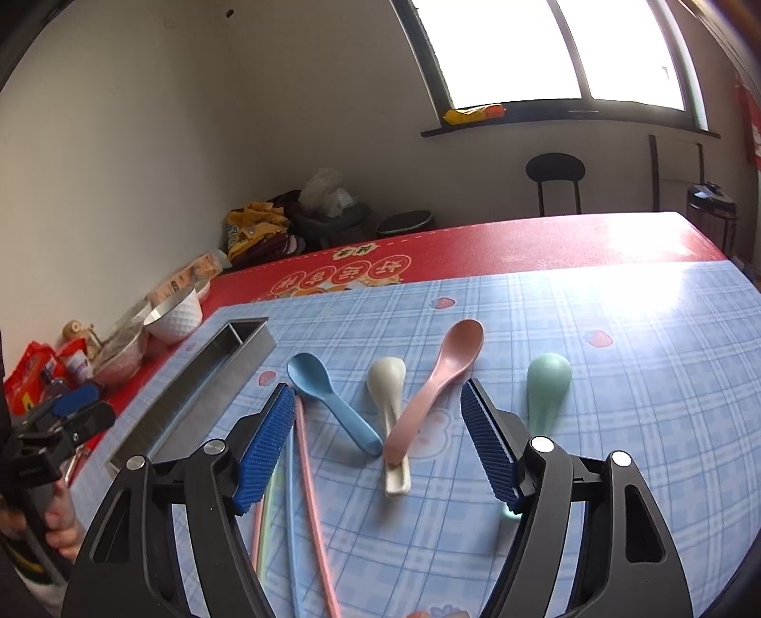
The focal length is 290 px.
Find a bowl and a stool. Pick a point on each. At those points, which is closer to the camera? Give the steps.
Bowl: at (178, 316), depth ≈ 48.4 cm
Stool: at (410, 222), depth ≈ 109.5 cm
Depths: 48.4 < 109.5
Closer: bowl
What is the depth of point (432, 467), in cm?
17.6
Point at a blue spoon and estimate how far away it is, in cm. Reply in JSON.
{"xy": [307, 372], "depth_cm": 28.6}
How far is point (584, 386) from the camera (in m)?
0.18
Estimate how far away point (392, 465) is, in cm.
17.8
